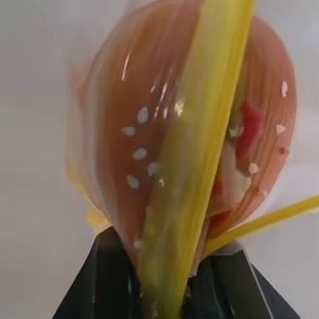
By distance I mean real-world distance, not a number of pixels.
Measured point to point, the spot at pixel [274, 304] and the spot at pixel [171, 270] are 1.8 cm apart.
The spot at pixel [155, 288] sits 6.5 cm from the camera.
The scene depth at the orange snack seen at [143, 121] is 6.5 cm.
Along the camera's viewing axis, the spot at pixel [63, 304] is 6.0 cm out.
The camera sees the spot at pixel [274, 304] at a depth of 6.4 cm.
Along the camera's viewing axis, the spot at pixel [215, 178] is 6.9 cm out.
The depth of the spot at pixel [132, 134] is 6.6 cm.
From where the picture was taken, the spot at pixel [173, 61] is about 6.6 cm away.
